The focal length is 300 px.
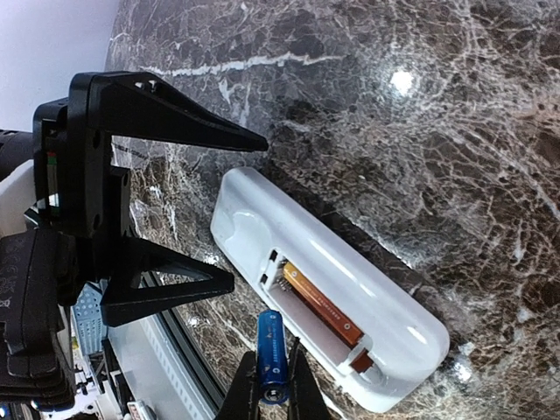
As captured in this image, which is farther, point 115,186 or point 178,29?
point 178,29

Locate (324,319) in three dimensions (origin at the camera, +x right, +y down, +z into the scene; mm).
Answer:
(20, 43, 111)

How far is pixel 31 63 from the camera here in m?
0.398

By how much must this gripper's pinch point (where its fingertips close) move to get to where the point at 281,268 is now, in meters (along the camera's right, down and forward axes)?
(0.004, -0.027, 0.033)

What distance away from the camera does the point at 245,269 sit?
0.141 meters

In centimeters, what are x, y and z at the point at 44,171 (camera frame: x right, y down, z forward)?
(-9.4, -1.6, 9.9)

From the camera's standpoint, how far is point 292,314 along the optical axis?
12.1cm

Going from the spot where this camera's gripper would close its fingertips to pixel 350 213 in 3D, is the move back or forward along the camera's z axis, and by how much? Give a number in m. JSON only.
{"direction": "forward", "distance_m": 0.025}

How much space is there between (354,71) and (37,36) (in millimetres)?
611

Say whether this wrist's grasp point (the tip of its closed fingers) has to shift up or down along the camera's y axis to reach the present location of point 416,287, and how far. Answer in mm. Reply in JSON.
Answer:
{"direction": "up", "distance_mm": 24}

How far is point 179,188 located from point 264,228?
0.128 m

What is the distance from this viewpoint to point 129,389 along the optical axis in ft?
1.937

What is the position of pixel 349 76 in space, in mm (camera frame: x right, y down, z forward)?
(32, -55, 112)

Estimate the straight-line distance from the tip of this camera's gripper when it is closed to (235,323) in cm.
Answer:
10.2

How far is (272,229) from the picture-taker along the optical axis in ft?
0.413

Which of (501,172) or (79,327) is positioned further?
(79,327)

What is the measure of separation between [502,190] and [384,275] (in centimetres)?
5.5

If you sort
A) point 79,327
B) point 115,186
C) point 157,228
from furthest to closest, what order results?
point 79,327
point 157,228
point 115,186

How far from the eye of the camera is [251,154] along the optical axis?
0.162 metres

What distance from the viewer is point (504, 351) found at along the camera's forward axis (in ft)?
0.239

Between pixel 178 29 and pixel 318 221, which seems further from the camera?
pixel 178 29

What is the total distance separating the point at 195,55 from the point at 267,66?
0.089 metres

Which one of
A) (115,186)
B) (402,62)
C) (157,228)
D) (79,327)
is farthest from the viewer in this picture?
(79,327)

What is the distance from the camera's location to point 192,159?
0.695ft

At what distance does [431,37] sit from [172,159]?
0.210m

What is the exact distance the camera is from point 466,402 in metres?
0.082
